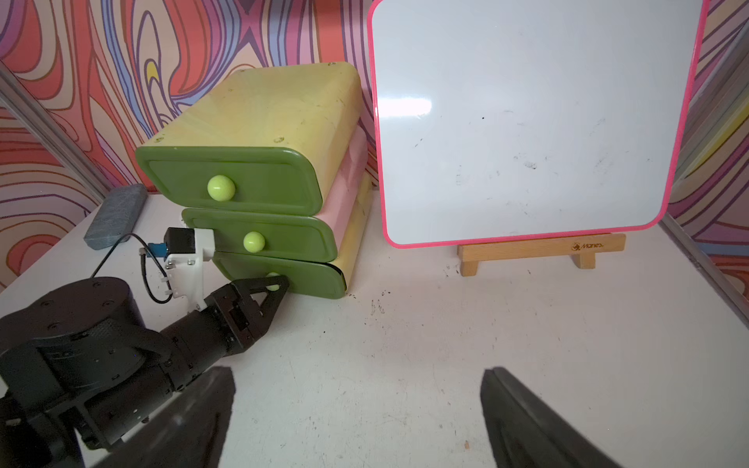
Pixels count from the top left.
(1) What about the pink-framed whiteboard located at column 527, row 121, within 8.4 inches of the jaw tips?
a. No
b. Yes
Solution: a
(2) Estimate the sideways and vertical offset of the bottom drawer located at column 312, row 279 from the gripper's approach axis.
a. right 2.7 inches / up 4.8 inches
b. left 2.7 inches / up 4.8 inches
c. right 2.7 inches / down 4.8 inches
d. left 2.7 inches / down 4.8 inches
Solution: d
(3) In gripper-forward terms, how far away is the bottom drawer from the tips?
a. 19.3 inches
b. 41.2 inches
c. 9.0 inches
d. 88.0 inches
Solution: c
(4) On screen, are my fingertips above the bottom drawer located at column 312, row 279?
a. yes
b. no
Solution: b
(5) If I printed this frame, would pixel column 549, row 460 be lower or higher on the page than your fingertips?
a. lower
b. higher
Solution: a
